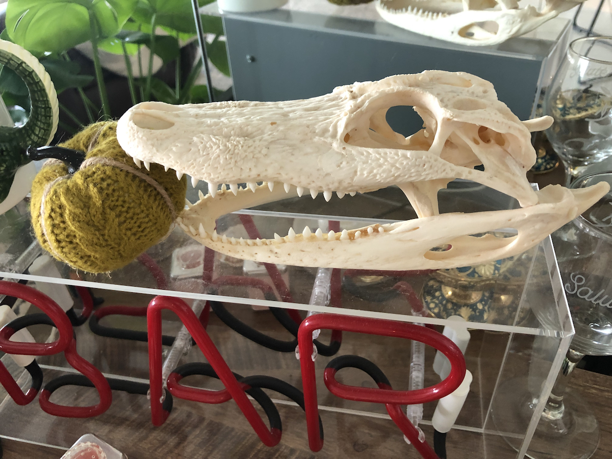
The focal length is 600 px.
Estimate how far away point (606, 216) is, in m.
0.38
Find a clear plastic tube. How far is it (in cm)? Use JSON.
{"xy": [416, 379], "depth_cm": 40.5}
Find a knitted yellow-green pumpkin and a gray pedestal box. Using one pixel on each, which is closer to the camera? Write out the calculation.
Knitted yellow-green pumpkin: at (103, 204), depth ≈ 30.1 cm
Gray pedestal box: at (377, 56), depth ≈ 54.0 cm
Depths: 30.1 < 54.0
Closer: knitted yellow-green pumpkin
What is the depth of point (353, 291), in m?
0.36
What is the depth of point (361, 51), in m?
0.54
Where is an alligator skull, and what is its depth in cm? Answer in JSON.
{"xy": [359, 166], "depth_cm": 28.9}
